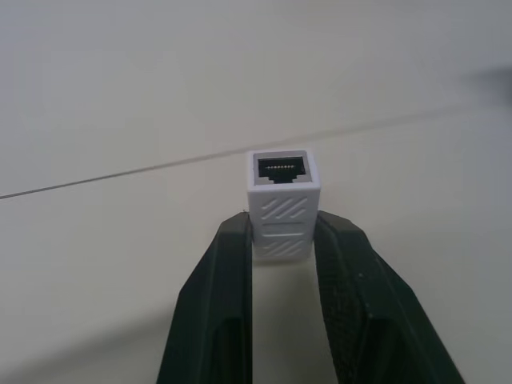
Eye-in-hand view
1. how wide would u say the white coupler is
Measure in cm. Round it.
2 cm
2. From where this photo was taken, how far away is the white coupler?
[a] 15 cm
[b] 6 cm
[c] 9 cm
[c] 9 cm
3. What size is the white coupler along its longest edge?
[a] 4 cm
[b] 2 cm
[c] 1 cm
[a] 4 cm
